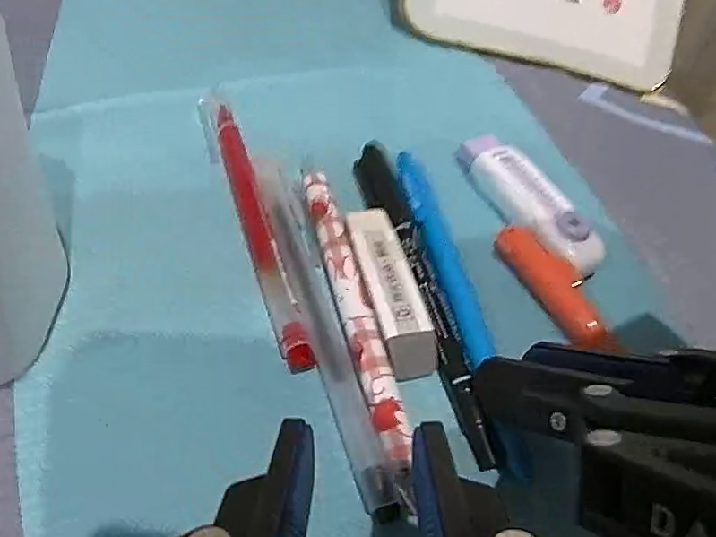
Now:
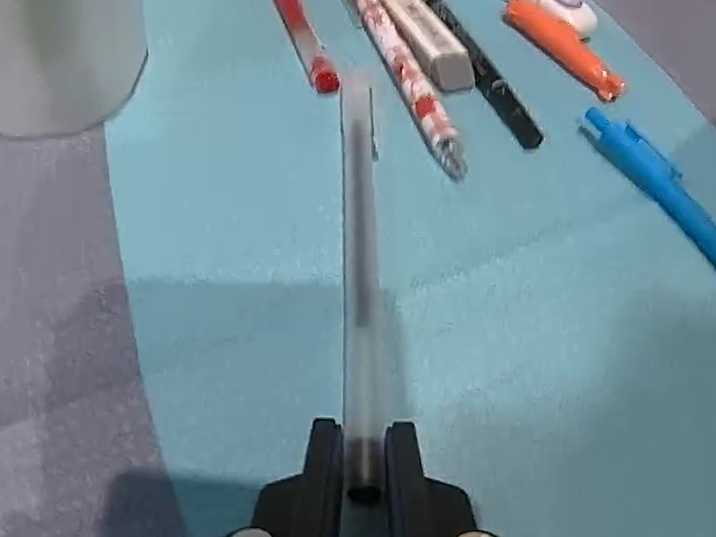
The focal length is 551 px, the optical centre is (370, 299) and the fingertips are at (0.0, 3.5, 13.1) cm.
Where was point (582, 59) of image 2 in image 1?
[575, 307]
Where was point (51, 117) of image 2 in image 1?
out of view
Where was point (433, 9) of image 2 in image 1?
[405, 250]
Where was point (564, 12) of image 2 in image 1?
[566, 246]
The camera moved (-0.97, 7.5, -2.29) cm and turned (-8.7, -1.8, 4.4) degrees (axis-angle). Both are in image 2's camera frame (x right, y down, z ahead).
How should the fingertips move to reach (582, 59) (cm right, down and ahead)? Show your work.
Match in image 1: (575, 307)
Lens distortion: too large to triangulate
Depth by eye ≈ 20.7 cm
Right of the camera ≈ 9.0 cm
Down from the camera ≈ -10.2 cm
From the fingertips = (right, down, depth) − fingertips = (9.0, -10.2, 20.7) − (0.0, 3.5, 13.1) = (9.0, -13.7, 7.6) cm
Between the fingers? no
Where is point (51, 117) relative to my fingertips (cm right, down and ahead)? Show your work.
Match in image 1: out of view, so can't triangulate
Depth by eye ≈ 16.3 cm
Right of the camera ≈ -11.3 cm
Down from the camera ≈ -6.4 cm
From the fingertips = (right, down, depth) − fingertips = (-11.3, -6.4, 16.3) − (0.0, 3.5, 13.1) = (-11.3, -9.9, 3.2) cm
Between the fingers? no
